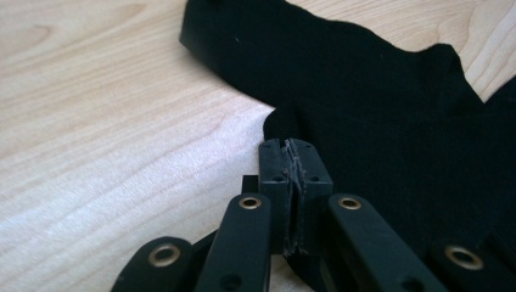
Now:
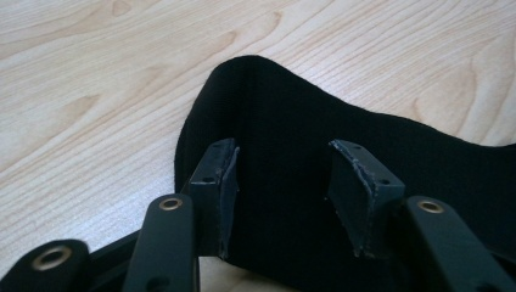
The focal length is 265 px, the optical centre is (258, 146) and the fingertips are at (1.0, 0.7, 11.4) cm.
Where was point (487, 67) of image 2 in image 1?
[448, 32]
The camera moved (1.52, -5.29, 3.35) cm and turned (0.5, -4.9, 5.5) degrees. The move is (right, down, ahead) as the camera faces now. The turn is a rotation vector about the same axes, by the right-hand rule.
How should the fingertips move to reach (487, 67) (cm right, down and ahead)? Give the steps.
In image 1: (448, 32)
Lens distortion: small
Corrected for the turn = (448, 32) rotated by (-0.5, 4.9, -5.5) degrees = (471, 7)
Shift in y = 7 - 67 = -60 px
Pixels from centre = 7 - 146 = -139 px
Depth = (focal length · move down - pixels from centre · move ahead) / shift = (265 · (-5.29) - (-139) · 3.35) / (-60) = (-1401.85 - (-465.65)) / (-60) = -936.2 / (-60) = 15.6 cm
Right of the camera = (x - centre x) · depth / focal length = (487 - 258) · 15.6 / 265 = 13.5 cm
Down from the camera = (y - centre y) · depth / focal length = (67 - 146) · 15.6 / 265 = -4.7 cm
From the fingertips = (right, down, depth) - fingertips = (13.5, -4.7, 15.6) - (1.0, 0.7, 11.4) = (12.5, -5.4, 4.2) cm
Between the fingers? no
